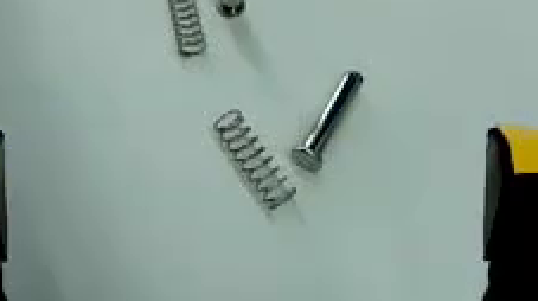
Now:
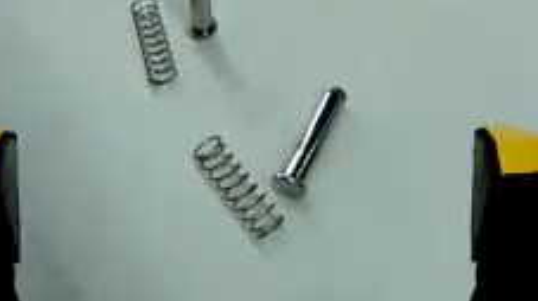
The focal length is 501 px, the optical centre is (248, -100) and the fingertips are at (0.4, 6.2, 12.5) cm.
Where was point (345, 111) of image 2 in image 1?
[361, 96]
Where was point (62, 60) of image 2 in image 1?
[95, 27]
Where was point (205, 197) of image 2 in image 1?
[222, 167]
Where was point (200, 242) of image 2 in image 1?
[215, 211]
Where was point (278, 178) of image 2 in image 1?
[297, 151]
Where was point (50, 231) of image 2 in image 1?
[74, 193]
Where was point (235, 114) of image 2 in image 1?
[257, 90]
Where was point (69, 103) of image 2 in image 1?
[99, 71]
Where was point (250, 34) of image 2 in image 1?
[276, 14]
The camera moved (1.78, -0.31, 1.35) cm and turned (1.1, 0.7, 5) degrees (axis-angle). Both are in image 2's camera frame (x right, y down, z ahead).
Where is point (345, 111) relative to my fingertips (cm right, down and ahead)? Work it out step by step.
Same point in image 1: (361, 96)
Lens distortion: too large to triangulate
Depth ≈ 23.2 cm
Right of the camera ≈ 4.9 cm
Down from the camera ≈ 10.6 cm
From the fingertips = (right, down, depth) - fingertips = (4.9, 10.6, 23.2) - (0.4, 6.2, 12.5) = (4.5, 4.4, 10.7) cm
Between the fingers? no
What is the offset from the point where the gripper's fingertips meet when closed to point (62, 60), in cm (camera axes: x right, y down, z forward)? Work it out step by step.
Same point in image 1: (95, 27)
Lens distortion: too large to triangulate
Depth ≈ 25.0 cm
Right of the camera ≈ -10.1 cm
Down from the camera ≈ 8.7 cm
From the fingertips = (right, down, depth) - fingertips = (-10.1, 8.7, 25.0) - (0.4, 6.2, 12.5) = (-10.5, 2.5, 12.5) cm
Between the fingers? no
